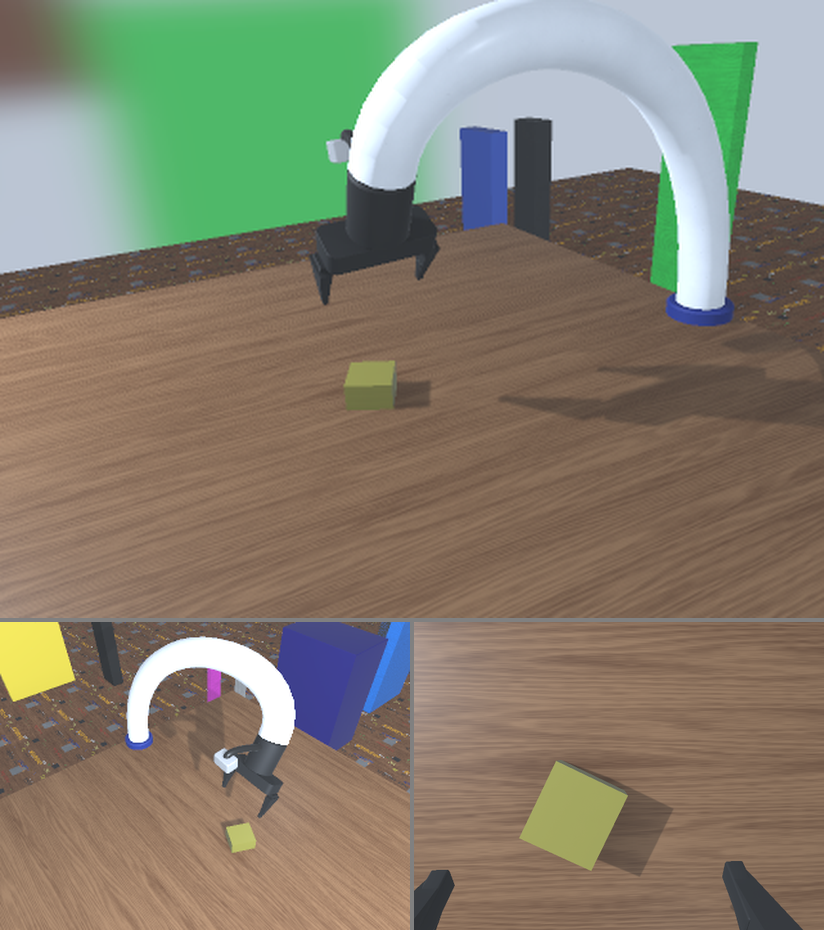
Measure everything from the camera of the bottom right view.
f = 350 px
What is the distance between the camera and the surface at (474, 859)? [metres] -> 0.272 m.
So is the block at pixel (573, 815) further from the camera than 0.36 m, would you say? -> Nope.
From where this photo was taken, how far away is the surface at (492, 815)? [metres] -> 0.271 m.
